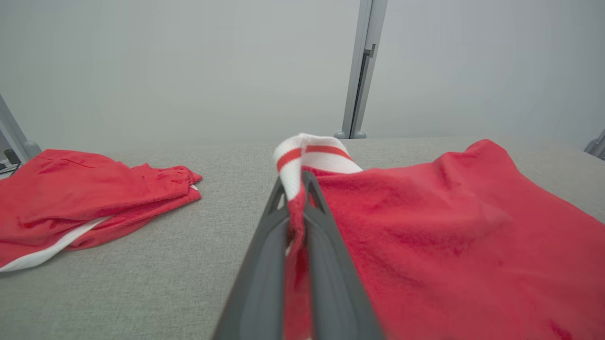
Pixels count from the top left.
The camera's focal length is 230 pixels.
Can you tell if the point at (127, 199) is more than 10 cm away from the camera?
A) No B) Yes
B

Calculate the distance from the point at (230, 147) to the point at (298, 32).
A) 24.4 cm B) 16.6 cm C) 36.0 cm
C

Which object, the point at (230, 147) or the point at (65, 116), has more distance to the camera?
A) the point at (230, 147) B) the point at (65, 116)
B

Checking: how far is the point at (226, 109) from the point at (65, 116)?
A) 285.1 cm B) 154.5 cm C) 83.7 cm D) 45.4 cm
D

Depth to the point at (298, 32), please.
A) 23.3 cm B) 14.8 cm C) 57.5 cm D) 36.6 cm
C

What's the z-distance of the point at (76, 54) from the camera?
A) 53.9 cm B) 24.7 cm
A

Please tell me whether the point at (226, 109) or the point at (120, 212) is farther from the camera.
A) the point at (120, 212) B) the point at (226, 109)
B

